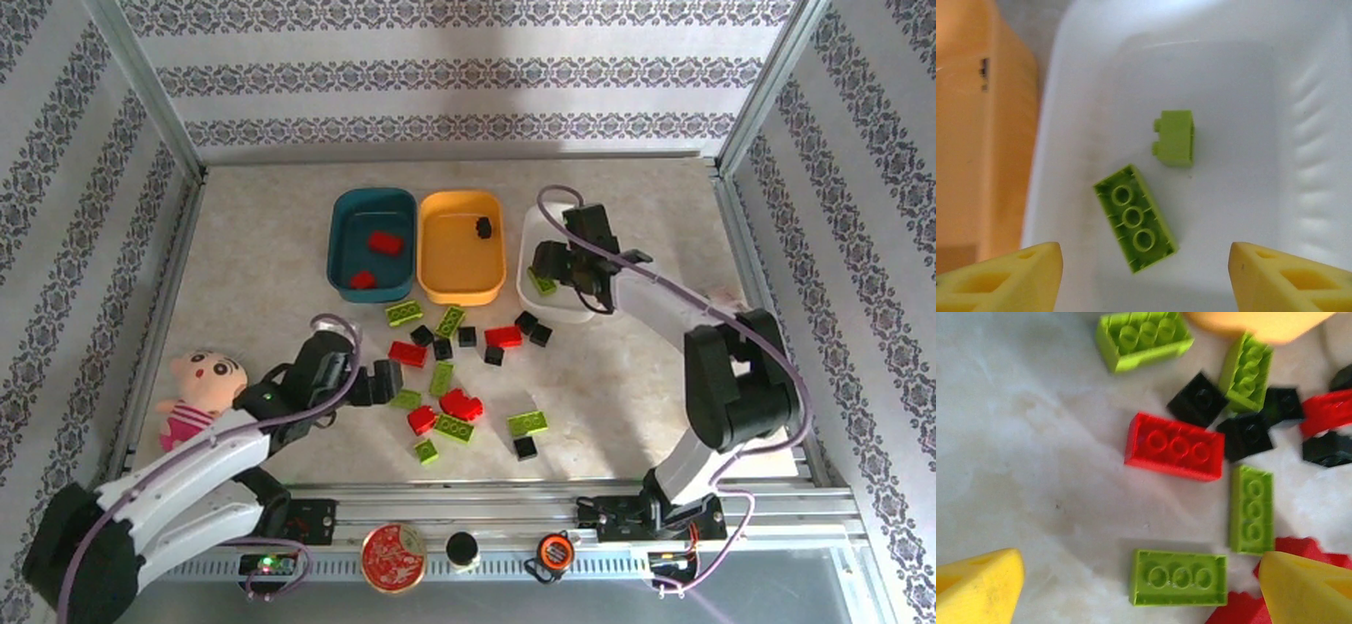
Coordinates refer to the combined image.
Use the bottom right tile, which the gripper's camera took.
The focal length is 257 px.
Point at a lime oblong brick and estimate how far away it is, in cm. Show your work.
Position in the image: (1178, 577)
Endpoints: (1177, 604), (1178, 552)
Size in pixels = √((1178 − 1177)² + (604 − 552)²) = 52 px
Physical size ≈ 3.1 cm
Depth = focal length × physical size ÷ size in pixels = 257 × 3.1 ÷ 52 = 15.3 cm
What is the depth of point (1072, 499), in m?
0.158
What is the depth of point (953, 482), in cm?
13.9
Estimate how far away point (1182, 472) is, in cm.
16.6
